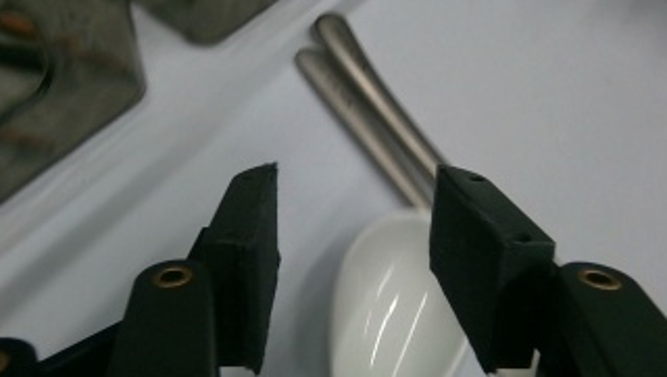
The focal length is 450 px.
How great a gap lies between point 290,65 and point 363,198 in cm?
7.1

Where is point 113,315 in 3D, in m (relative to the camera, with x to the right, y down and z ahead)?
(-0.066, 0.038, 0.133)

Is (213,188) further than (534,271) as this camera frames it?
Yes

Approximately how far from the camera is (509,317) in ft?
0.245

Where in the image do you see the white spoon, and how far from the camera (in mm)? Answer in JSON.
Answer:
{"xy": [397, 317], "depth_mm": 149}

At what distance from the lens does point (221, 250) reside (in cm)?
7.2

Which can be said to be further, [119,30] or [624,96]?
[624,96]

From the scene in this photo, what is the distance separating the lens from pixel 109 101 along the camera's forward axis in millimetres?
158

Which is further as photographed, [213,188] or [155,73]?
[155,73]

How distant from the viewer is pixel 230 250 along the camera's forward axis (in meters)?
0.072

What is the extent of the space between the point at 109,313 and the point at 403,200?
10.6cm

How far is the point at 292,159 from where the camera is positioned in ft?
0.567

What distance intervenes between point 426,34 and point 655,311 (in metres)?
0.187

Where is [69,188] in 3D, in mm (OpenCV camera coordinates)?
(-90, 0, 150)

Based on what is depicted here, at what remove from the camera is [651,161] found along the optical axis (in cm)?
20.8

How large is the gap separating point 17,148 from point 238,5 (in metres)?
0.103

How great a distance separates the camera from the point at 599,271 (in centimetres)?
7.0

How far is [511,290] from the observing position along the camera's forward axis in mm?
73
